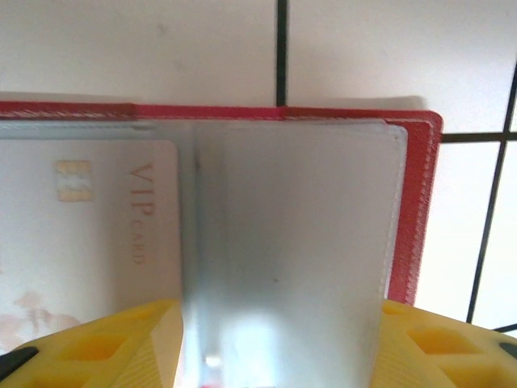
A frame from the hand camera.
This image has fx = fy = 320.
[request] Should the TCP slide left or right to align with the red cover seen at (x=422, y=124)? Reply in plain English.
[reply] right
[request] Tool tip moves 0.02 m along its heading. Still short of the red cover seen at (x=422, y=124) afterwards?
[reply] Yes
[request] Camera frame question: should the TCP go up or down to point at the red cover seen at (x=422, y=124)? Reply in plain English.
[reply] It's up.
